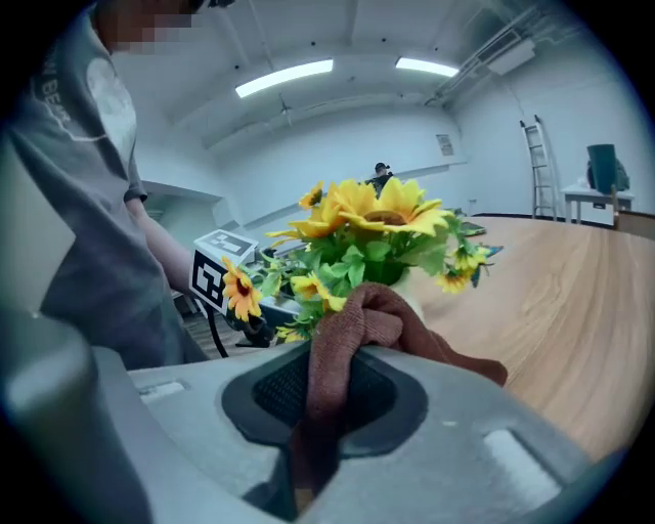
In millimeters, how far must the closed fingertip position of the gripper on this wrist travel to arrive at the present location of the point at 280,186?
3231

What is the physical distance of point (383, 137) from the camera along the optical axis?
8.561 ft

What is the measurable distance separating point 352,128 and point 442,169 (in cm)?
226.8

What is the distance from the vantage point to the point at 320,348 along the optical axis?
93 mm

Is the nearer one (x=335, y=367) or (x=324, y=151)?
(x=335, y=367)

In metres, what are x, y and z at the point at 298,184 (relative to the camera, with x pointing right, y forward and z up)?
(-0.626, 2.792, 1.519)

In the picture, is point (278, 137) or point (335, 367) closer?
point (335, 367)

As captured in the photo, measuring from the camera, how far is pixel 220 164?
8.270 feet

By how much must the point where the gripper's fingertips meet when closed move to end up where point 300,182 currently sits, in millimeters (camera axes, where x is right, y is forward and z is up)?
(-578, 2677, 1610)

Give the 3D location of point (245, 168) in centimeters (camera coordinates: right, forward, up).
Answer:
(-172.9, 261.2, 191.0)

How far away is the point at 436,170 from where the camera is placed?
2834 mm

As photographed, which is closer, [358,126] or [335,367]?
[335,367]

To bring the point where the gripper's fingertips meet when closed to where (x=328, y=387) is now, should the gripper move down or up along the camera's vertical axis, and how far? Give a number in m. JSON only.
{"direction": "down", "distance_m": 0.033}

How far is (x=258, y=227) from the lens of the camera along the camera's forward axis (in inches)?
117.61

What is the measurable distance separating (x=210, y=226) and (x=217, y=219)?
0.205 metres

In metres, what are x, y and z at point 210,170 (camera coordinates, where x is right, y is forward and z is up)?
(-2.283, 2.235, 1.752)

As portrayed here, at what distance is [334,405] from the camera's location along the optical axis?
0.293ft

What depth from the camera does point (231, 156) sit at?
8.228ft

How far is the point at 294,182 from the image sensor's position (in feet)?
9.111

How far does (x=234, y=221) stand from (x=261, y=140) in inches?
68.59

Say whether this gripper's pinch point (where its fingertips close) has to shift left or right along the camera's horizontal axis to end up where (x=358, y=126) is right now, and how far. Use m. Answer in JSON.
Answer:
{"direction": "right", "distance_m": 0.586}

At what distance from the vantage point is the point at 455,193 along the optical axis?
297.4cm

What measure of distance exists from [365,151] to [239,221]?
2.931 m

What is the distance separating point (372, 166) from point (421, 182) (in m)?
1.191

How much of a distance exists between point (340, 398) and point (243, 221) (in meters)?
3.460
